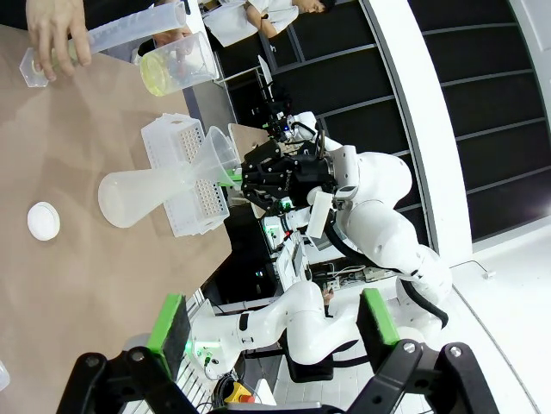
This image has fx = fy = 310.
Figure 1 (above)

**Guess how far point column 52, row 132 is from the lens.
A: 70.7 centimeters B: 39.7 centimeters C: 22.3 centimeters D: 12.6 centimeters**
B

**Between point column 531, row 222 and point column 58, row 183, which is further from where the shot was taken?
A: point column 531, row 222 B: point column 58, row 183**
A

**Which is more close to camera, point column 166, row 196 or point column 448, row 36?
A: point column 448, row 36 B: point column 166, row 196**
B

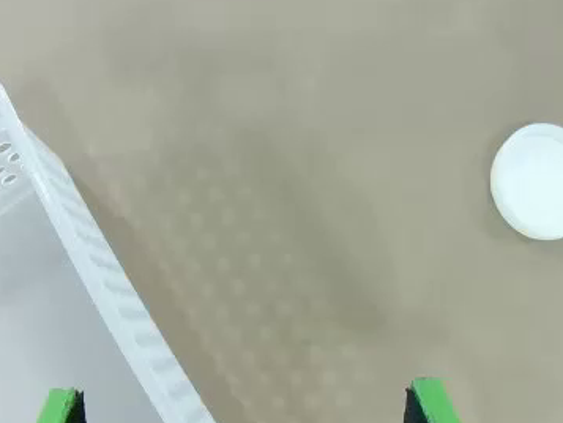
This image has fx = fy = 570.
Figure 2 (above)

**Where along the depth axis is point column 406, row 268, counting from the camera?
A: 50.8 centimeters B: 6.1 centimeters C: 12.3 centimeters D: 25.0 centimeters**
D

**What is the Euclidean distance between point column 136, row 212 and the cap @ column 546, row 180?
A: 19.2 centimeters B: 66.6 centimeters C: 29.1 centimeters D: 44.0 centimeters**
A

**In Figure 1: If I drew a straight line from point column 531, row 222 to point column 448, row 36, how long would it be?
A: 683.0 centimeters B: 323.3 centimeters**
B

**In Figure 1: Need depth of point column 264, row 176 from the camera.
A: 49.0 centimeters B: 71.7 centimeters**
A

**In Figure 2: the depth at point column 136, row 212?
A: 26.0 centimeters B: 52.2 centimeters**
A

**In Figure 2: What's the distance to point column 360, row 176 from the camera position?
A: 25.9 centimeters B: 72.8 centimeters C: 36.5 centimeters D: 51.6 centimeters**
A

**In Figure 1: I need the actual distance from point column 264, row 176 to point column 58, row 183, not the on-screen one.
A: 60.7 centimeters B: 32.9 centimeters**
B

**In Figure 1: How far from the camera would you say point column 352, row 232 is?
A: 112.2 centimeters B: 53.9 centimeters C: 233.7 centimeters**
B

